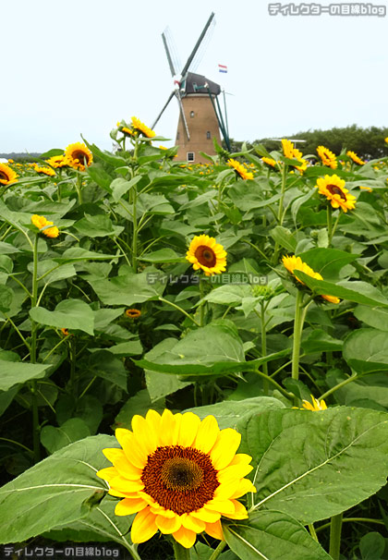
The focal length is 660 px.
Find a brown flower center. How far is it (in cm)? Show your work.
Location: (179, 478)
Edge pixels: (144, 467), (214, 489)
Size in the image = √((214 − 144)² + (489 − 467)²) = 73 px
Physical size ≈ 7.2 cm
Depth = focal length × physical size ÷ size in the image = 660 × 7.2 ÷ 73 = 65.1 cm
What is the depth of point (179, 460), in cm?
66.3
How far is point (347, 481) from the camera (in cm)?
67.0
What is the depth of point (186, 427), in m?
0.68
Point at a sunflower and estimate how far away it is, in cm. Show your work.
Location: (176, 475)
Edge pixels: (99, 471), (254, 490)
Size in the image = √((254 − 99)² + (490 − 471)²) = 156 px
Physical size ≈ 15.4 cm
Depth = focal length × physical size ÷ size in the image = 660 × 15.4 ÷ 156 = 65.2 cm
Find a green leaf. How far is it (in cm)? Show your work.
Location: (206, 353)
Edge pixels: (134, 360), (287, 349)
Size in the image = √((287 − 134)² + (360 − 349)²) = 153 px
Physical size ≈ 23.3 cm
Depth = focal length × physical size ÷ size in the image = 660 × 23.3 ÷ 153 = 100.5 cm
